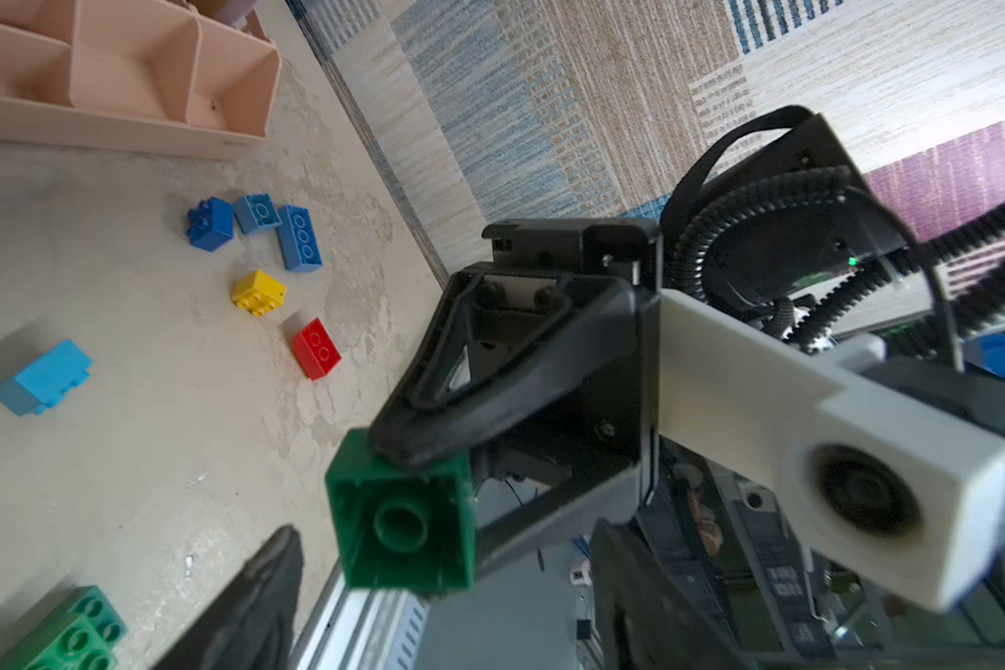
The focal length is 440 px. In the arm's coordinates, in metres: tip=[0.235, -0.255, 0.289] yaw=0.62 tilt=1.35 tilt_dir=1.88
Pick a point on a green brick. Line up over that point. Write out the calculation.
Green brick: pixel (405, 523)
Spot straight below the gripper: (391, 560)
Error right in the image: about 0.001 m
Error up in the image: about 0.007 m
Image right, in the arm's axes = (cos(yaw), sin(yaw)) = (cos(0.62), sin(0.62)) = (0.814, 0.581)
Image up, in the arm's axes = (-sin(yaw), cos(yaw)) = (-0.581, 0.814)
Move = error right * image right + error up * image up = 0.001 * (0.814, 0.581) + 0.007 * (-0.581, 0.814) = (-0.003, 0.006) m
Target = tip + move = (0.235, -0.255) + (-0.003, 0.006) = (0.232, -0.249) m
Distance to move = sqrt((-0.003)^2 + 0.006^2) = 0.007 m
Lined up before the move (within 0.02 m)? 0.007 < 0.02, so yes
